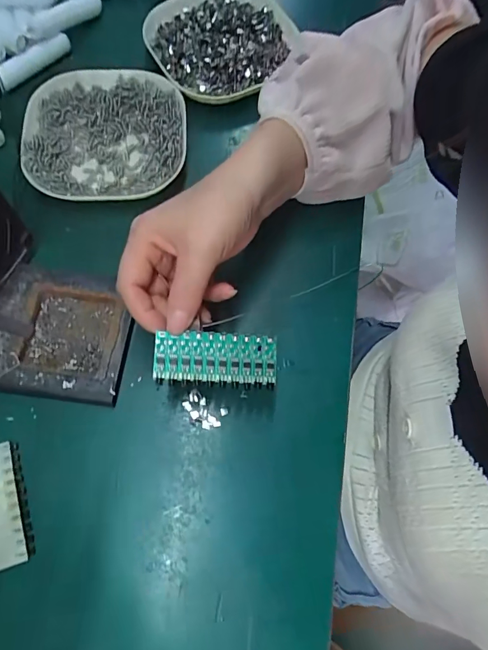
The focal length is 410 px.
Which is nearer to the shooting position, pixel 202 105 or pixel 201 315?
pixel 201 315

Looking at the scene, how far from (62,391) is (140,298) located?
0.329ft

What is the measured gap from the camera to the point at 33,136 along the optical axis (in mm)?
369

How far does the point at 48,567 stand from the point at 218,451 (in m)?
0.16

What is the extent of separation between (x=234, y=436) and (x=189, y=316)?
0.329 feet

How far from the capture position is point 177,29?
0.43 m

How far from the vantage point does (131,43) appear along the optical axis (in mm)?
468

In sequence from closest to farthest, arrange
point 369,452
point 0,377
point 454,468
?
1. point 454,468
2. point 0,377
3. point 369,452

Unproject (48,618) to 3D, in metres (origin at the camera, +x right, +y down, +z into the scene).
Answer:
(-0.142, 0.215, 0.290)

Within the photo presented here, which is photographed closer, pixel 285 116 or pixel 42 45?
pixel 285 116

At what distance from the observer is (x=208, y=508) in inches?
11.15

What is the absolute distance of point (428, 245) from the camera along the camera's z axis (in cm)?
70.5

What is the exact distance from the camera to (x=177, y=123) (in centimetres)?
37.9

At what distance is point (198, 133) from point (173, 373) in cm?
26.0

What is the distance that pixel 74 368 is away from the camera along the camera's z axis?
0.31 meters

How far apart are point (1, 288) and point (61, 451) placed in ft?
0.45

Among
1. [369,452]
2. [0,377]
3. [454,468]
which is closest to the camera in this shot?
[454,468]

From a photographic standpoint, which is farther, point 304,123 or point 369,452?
point 369,452

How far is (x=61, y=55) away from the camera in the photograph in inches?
16.27

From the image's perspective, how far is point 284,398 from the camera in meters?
0.31

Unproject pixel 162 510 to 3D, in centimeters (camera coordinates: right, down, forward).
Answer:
(-5.7, 13.1, 28.2)

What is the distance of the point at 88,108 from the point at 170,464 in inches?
13.15

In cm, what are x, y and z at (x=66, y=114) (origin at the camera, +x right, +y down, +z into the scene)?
(-16.8, -19.8, 38.9)
